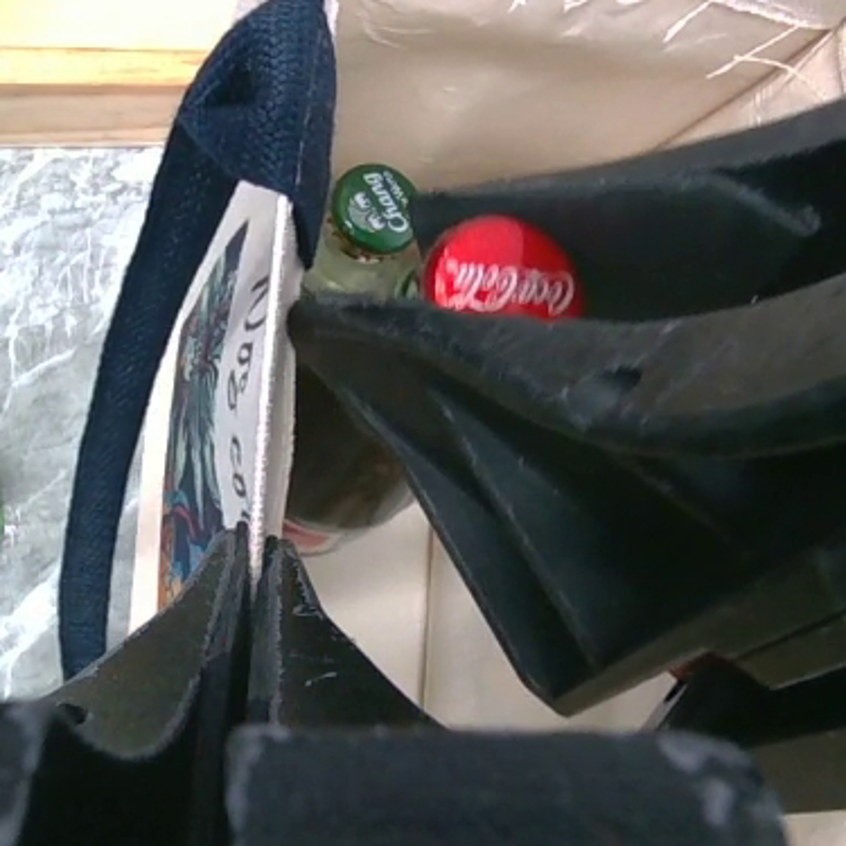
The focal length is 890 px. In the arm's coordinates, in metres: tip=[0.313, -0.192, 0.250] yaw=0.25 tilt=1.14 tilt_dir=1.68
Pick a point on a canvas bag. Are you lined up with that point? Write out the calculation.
Canvas bag: at (513, 39)
Going straight down, the gripper lands at: (123, 618)
Offset right in the image ≈ 0.068 m
Offset up in the image ≈ 0.136 m
Image right, in the arm's axes = (cos(yaw), sin(yaw)) = (cos(0.25), sin(0.25)) = (0.969, 0.247)
Image up, in the arm's axes = (-sin(yaw), cos(yaw)) = (-0.247, 0.969)
Move = offset right × image right + offset up × image up = 0.068 × (0.969, 0.247) + 0.136 × (-0.247, 0.969) = (0.032, 0.149) m
New position = tip + move = (0.313, -0.192) + (0.032, 0.149) = (0.345, -0.043) m
Length of the move = √(0.032² + 0.149²) = 0.152 m
Lined up (within 0.02 m)? 0.152 ≥ 0.02, so no
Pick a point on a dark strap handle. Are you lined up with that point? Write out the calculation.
Dark strap handle: at (258, 111)
Going straight down, the gripper lands at: (123, 618)
Offset right in the image ≈ -0.008 m (measured in the arm's xy plane; from this camera angle, the point appears right of the landing spot)
Offset up in the image ≈ 0.069 m
Image right, in the arm's axes = (cos(yaw), sin(yaw)) = (cos(0.25), sin(0.25)) = (0.969, 0.247)
Image up, in the arm's axes = (-sin(yaw), cos(yaw)) = (-0.247, 0.969)
Move = offset right × image right + offset up × image up = -0.008 × (0.969, 0.247) + 0.069 × (-0.247, 0.969) = (-0.025, 0.065) m
New position = tip + move = (0.313, -0.192) + (-0.025, 0.065) = (0.288, -0.127) m
Length of the move = √((-0.025)² + 0.065²) = 0.070 m
Lined up (within 0.02 m)? 0.070 ≥ 0.02, so no
